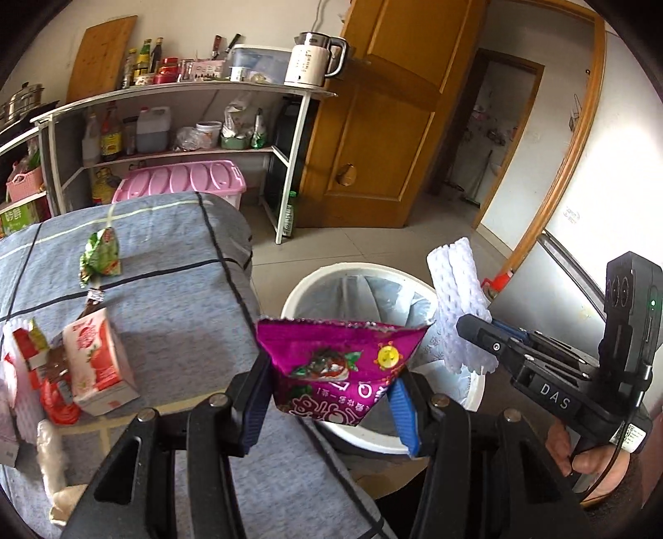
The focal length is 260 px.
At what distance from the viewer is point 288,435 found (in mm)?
164

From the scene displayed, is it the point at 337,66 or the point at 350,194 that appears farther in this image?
the point at 350,194

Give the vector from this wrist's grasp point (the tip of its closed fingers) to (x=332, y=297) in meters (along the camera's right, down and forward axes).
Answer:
(0.007, -0.019, 0.205)

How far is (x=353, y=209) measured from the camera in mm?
1406

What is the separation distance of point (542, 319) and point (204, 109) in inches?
62.62

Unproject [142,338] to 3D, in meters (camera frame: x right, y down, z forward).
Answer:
(-0.168, 0.048, 0.182)

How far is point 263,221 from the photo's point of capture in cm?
132.6

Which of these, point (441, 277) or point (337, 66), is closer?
point (441, 277)

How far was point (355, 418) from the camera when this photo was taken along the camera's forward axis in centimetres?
9.9

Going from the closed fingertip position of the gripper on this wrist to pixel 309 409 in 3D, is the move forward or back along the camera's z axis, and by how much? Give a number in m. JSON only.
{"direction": "back", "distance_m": 0.032}

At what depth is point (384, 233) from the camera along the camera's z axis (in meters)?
1.56

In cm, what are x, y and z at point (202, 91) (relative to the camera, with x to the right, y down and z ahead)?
(-61.3, -94.4, 85.7)

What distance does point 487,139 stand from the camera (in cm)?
252.1

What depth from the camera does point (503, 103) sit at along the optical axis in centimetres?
211.7

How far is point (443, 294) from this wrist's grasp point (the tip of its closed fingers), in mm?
106

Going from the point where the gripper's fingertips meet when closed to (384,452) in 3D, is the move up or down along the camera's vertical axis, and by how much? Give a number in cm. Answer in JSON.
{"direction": "down", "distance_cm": 10.3}

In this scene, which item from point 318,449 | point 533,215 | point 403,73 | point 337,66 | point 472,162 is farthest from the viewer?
point 472,162

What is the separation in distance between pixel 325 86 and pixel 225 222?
90.1 centimetres

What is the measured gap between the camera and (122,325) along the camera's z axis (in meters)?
0.18

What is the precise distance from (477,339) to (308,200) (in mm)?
1211

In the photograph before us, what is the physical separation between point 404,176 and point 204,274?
1.41 m

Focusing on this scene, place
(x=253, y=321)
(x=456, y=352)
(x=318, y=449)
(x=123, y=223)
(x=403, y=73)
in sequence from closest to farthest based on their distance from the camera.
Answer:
(x=318, y=449)
(x=456, y=352)
(x=253, y=321)
(x=123, y=223)
(x=403, y=73)

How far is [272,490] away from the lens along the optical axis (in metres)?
0.13

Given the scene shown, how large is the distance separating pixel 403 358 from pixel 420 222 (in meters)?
2.01

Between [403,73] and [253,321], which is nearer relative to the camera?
[253,321]

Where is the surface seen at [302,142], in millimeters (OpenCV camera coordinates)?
(-129, -716, 1132)

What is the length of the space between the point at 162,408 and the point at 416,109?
149.5 centimetres
